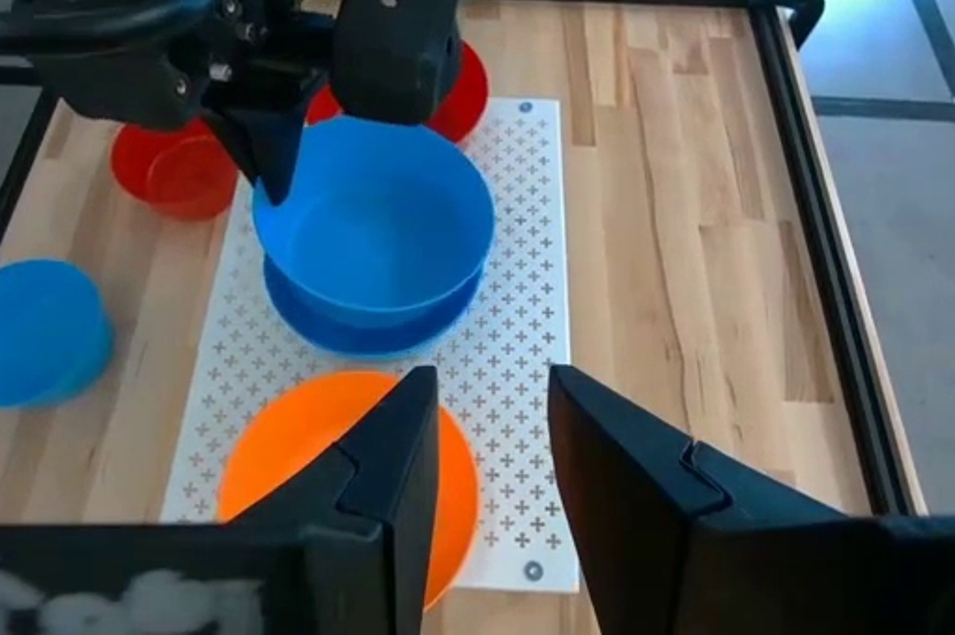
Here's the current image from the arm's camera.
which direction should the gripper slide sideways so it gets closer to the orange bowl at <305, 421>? Left
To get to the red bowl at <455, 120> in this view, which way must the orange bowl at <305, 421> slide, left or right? Right
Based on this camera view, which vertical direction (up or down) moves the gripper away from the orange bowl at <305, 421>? Up
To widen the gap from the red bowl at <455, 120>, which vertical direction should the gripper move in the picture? Down
